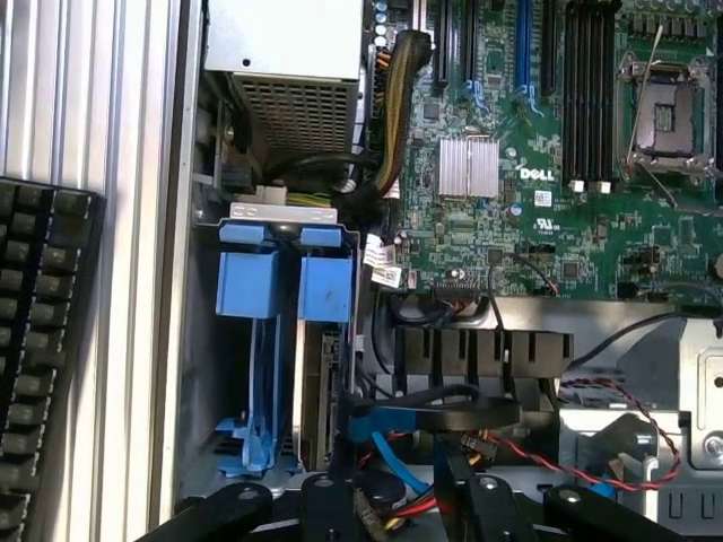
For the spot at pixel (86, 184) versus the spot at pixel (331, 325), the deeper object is the spot at pixel (86, 184).
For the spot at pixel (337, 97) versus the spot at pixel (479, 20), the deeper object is the spot at pixel (479, 20).
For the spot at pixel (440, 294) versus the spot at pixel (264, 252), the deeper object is the spot at pixel (440, 294).
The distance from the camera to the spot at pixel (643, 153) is 33.2 centimetres.
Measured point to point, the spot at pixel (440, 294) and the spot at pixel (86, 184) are 27.6 centimetres apart.
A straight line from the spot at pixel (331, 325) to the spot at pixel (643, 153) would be 29.1 centimetres long.
